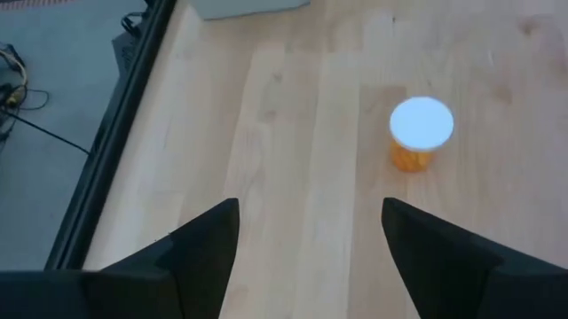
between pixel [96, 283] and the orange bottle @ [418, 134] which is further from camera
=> the orange bottle @ [418, 134]
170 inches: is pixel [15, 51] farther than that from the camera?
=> no
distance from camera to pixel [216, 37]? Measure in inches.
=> 16.0 inches
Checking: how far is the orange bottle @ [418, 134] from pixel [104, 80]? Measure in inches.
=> 82.1 inches
